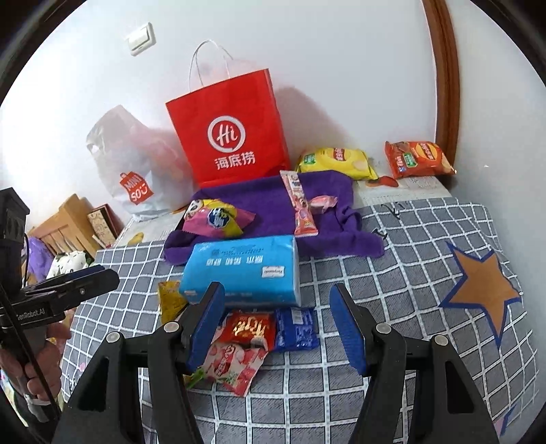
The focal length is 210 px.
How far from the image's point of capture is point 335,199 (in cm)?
36.9

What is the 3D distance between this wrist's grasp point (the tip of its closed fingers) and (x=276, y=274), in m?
0.109

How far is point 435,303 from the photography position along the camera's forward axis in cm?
20.7

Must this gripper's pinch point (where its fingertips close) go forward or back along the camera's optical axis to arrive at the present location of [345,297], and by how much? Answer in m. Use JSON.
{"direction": "back", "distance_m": 0.033}

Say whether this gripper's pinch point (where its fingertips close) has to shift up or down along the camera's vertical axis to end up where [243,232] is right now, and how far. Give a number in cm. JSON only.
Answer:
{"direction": "up", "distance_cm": 3.6}

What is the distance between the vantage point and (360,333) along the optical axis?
72 mm

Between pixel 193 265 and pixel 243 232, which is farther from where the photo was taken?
pixel 243 232

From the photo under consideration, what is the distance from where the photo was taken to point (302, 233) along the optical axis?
1.122 feet

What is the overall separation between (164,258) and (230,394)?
0.286m

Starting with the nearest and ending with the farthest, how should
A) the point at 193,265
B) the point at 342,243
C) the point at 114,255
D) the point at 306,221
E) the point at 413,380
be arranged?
1. the point at 413,380
2. the point at 193,265
3. the point at 342,243
4. the point at 306,221
5. the point at 114,255

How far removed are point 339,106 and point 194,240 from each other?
1.528 ft

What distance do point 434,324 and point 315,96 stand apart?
0.521 metres

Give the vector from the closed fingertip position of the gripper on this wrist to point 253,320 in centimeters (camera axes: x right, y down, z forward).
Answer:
(-3.0, 6.8, 10.6)

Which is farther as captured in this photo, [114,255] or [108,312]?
[114,255]

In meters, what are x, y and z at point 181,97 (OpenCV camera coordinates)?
(-0.198, -0.278, 0.336)

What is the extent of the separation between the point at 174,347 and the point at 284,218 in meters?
0.341

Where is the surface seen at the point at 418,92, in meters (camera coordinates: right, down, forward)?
(0.384, -0.380, 0.375)

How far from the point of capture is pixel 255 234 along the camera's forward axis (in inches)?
14.77

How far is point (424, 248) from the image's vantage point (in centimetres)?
27.6

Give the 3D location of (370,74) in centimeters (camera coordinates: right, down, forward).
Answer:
(23.3, -39.2, 37.6)

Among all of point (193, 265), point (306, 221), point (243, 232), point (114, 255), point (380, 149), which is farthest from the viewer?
point (380, 149)

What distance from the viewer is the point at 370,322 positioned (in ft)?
0.254

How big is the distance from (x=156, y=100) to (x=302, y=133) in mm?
425

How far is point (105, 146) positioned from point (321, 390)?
580 mm

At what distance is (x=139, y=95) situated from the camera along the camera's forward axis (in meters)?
0.411

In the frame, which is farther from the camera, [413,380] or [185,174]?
[185,174]

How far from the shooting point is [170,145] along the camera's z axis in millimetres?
518
